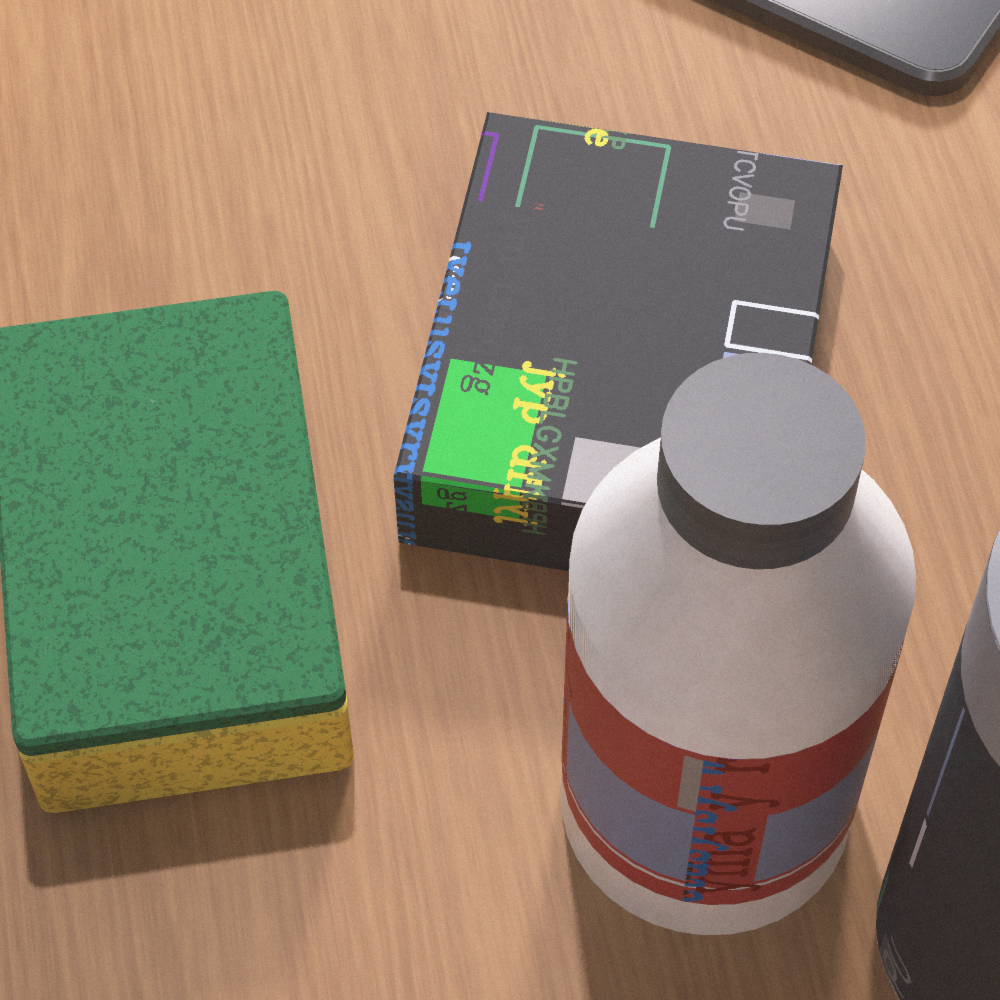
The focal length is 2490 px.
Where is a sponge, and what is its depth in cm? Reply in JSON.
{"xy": [164, 555], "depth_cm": 46.6}
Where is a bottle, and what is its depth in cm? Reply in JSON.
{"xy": [730, 649], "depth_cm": 37.9}
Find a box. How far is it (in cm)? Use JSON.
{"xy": [594, 318], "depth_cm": 50.0}
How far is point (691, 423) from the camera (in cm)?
36.7
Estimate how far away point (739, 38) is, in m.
0.57
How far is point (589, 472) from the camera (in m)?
0.48
